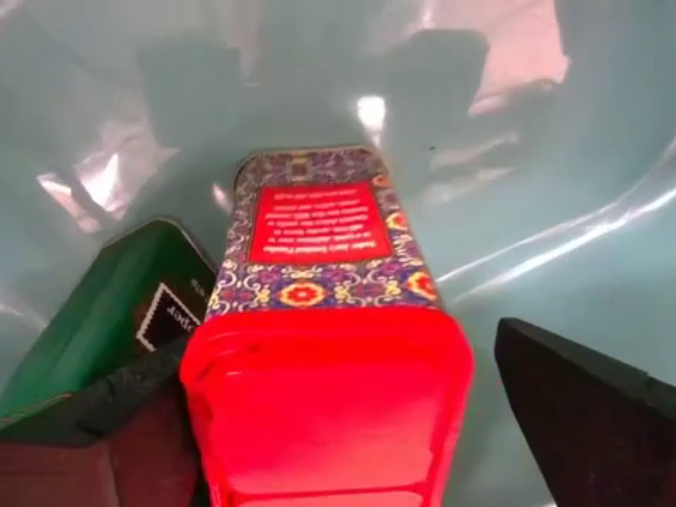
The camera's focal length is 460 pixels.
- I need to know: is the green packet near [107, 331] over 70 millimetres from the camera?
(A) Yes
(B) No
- (A)
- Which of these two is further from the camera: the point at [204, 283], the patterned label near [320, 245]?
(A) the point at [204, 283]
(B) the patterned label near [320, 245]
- (A)
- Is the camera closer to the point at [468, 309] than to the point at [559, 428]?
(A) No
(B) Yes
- (A)
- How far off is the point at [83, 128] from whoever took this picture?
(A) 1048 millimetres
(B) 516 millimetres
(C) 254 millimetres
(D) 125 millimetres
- (D)
